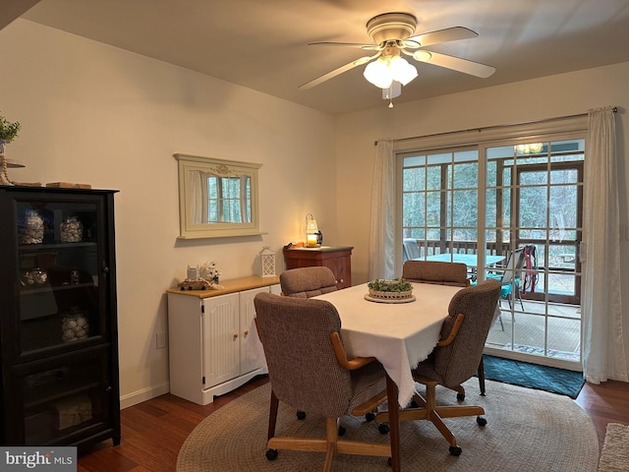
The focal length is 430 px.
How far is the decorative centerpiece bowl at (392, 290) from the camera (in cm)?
276.8
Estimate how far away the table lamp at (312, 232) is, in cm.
447.3
